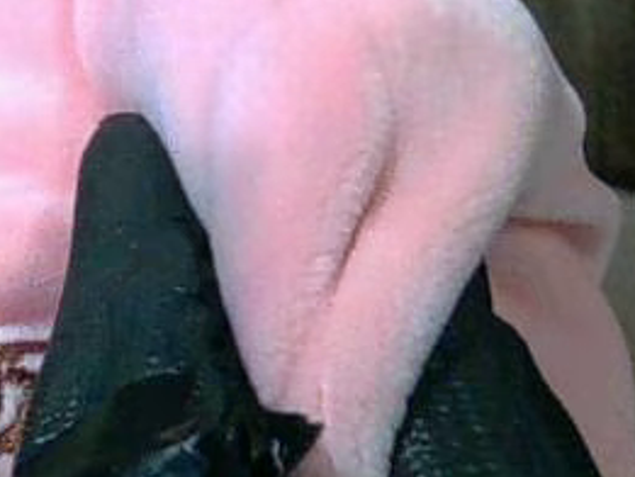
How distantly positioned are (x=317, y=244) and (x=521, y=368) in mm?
16

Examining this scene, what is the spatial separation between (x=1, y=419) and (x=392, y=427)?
4.4 cm

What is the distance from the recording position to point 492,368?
2.64 inches

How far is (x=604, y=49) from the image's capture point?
551 millimetres

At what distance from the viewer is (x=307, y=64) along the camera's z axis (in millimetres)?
65

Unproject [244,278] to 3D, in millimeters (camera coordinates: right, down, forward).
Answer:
(-5, 2, 63)

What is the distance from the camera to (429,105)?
67 mm

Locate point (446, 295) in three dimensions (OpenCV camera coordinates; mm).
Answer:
(8, 3, 65)

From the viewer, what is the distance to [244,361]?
0.202ft

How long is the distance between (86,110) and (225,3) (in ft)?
0.129

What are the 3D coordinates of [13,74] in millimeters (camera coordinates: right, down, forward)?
(-37, -20, 115)

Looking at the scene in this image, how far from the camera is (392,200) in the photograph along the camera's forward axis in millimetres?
65

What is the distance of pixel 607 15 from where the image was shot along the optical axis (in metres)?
0.540

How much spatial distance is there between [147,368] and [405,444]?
0.053 ft

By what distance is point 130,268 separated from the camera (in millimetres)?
67

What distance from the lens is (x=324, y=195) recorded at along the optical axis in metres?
0.063
